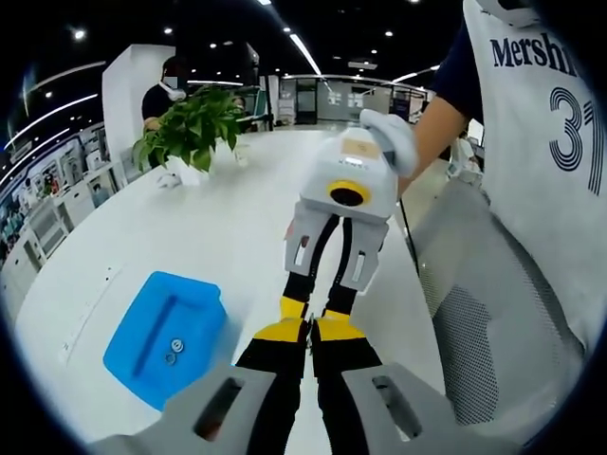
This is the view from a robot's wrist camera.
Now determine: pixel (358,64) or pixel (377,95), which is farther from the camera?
Pixel (377,95) is farther.
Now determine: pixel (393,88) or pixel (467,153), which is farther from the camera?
Pixel (393,88) is farther.
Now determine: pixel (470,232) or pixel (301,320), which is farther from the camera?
Pixel (470,232) is farther.
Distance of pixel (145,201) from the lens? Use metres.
0.54 meters or so.
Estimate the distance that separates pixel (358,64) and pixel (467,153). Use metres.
It's about 4.64 meters.
